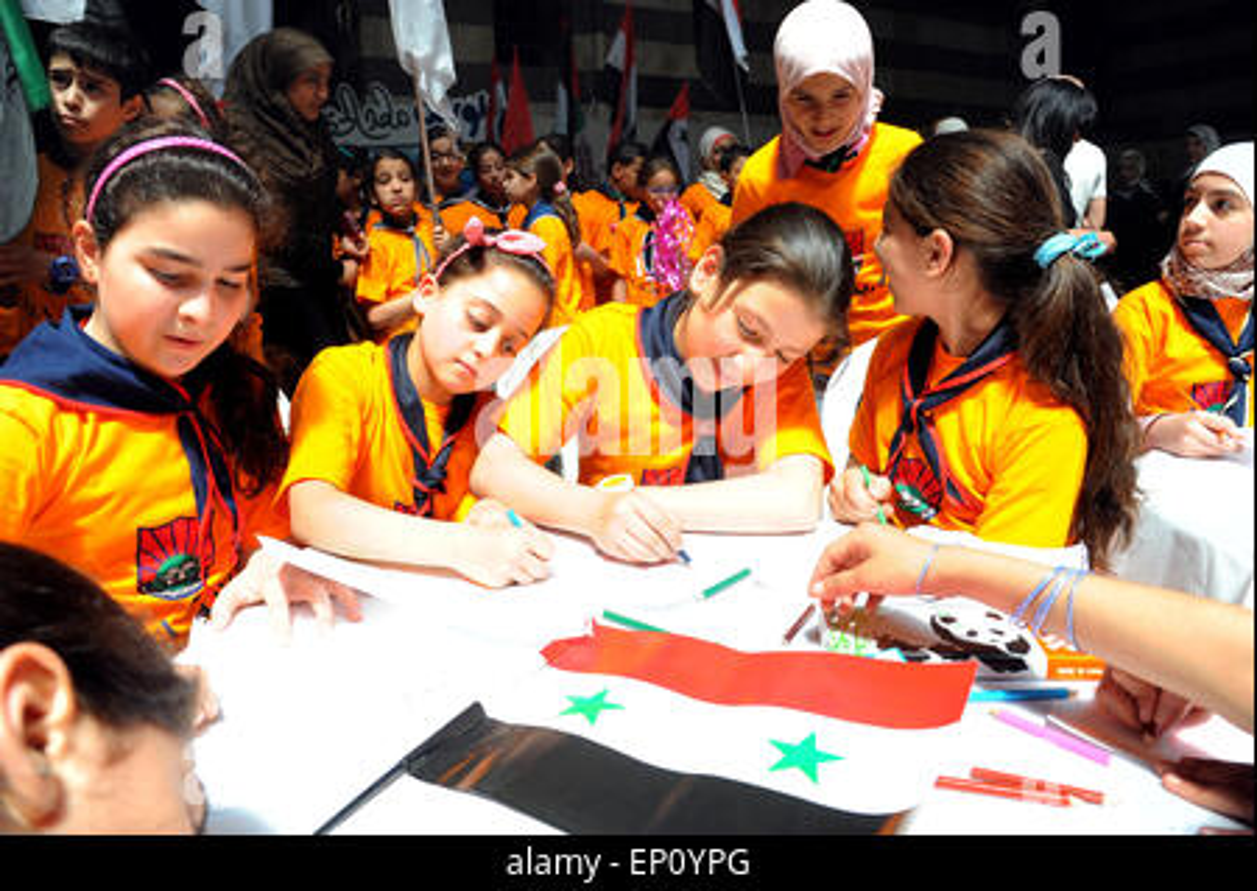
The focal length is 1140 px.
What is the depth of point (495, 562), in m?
1.470
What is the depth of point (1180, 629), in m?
0.942
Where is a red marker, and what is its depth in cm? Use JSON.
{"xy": [1001, 791], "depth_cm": 98.7}
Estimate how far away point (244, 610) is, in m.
1.406
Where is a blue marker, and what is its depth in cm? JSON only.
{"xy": [1023, 694], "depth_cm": 115.0}
